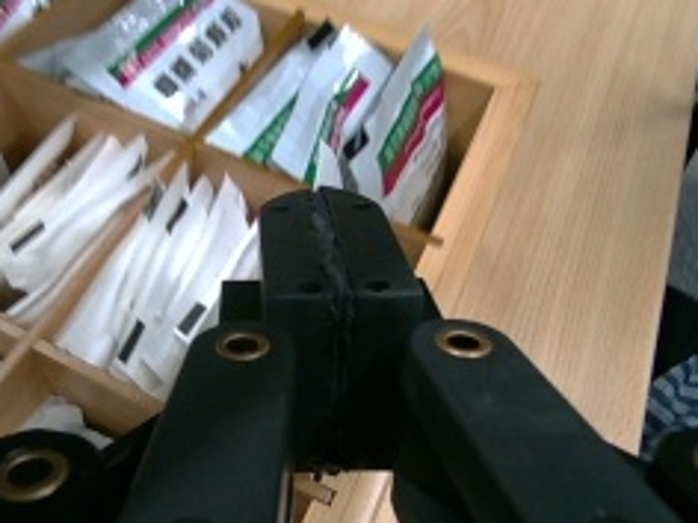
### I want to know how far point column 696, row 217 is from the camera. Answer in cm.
123.1cm

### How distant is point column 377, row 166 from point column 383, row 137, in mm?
8mm

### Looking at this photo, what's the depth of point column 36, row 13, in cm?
19.6cm

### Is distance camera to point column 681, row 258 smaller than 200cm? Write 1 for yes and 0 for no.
1

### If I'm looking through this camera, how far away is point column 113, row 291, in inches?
5.5in

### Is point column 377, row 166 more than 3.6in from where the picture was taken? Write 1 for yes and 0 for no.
1

